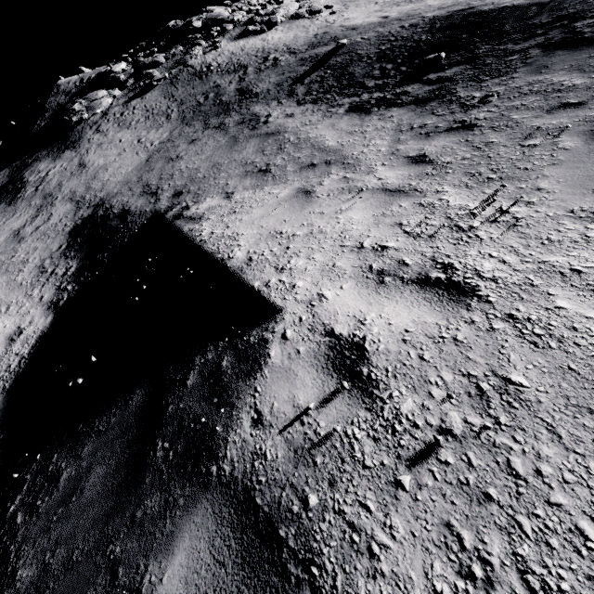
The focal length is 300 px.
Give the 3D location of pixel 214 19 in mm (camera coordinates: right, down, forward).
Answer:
(-5574, -18802, 20156)

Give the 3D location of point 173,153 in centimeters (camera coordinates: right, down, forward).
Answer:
(-456, -527, 1092)

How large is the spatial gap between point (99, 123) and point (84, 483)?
1940 centimetres

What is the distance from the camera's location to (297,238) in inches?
152

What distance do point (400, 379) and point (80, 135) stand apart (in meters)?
20.9

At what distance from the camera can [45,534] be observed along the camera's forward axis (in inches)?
98.0

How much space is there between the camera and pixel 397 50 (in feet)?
32.8

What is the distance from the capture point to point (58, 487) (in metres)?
2.85

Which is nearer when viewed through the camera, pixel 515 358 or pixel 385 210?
pixel 515 358

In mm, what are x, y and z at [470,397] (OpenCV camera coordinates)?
(1023, 595, 1755)

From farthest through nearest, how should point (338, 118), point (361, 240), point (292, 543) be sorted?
point (338, 118) → point (361, 240) → point (292, 543)

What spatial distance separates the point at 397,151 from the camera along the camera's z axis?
537 centimetres

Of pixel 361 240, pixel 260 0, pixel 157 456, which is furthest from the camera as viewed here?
pixel 260 0

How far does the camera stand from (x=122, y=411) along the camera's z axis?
10.4ft

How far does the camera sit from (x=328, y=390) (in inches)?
80.6

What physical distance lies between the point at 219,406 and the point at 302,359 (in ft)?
2.50

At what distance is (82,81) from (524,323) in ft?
108

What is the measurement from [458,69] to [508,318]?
26.6ft

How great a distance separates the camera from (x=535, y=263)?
240cm

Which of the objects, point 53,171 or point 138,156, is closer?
point 138,156

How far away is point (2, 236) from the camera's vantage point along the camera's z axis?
10578 millimetres

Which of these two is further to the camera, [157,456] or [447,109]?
[447,109]

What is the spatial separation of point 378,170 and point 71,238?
30.7 feet
